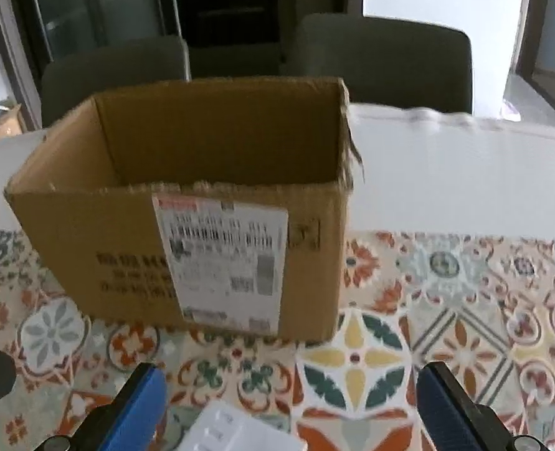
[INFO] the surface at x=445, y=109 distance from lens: 710 mm
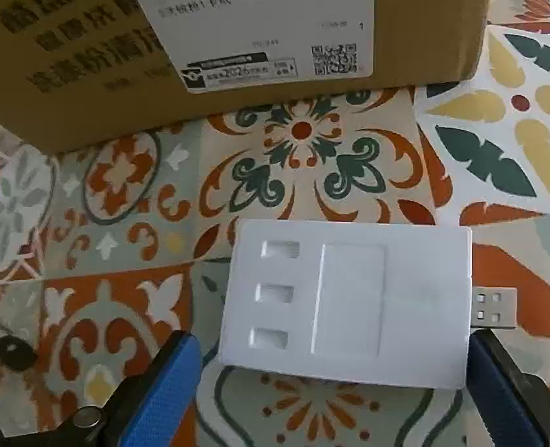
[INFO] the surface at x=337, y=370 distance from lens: 108 mm
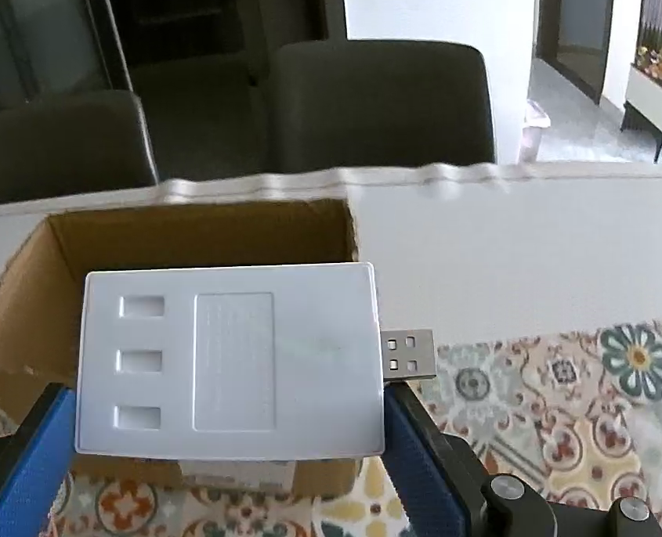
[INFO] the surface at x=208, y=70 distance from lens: 2930 mm
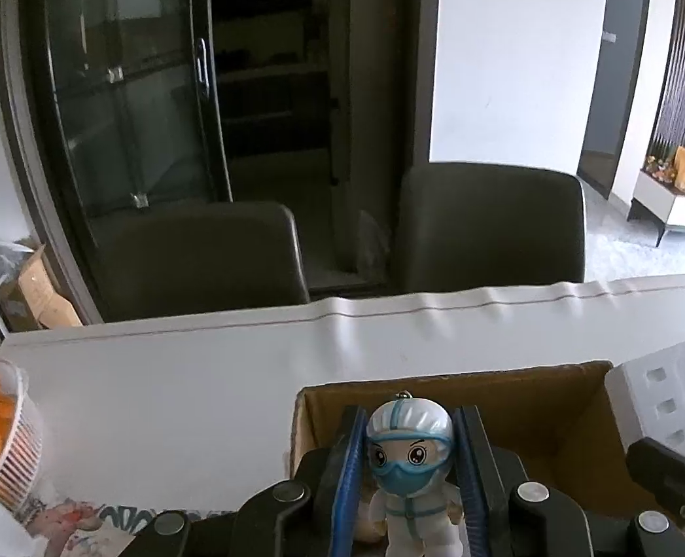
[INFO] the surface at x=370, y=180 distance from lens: 1582 mm
